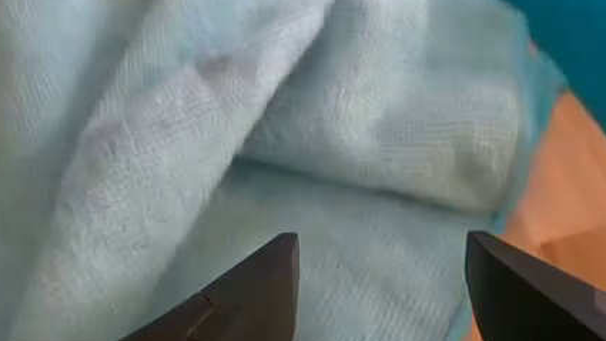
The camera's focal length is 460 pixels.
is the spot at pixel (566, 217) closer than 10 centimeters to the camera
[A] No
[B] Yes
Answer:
A
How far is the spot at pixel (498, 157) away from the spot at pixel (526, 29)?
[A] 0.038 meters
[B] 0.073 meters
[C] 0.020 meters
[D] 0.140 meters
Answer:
B
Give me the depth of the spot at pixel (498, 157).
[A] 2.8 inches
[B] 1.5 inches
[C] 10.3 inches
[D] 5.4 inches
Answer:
D
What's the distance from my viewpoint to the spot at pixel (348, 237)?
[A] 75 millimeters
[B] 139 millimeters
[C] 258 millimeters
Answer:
B
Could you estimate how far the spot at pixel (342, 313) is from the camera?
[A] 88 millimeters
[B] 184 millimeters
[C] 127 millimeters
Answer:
C
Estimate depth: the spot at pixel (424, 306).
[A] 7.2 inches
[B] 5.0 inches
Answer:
B
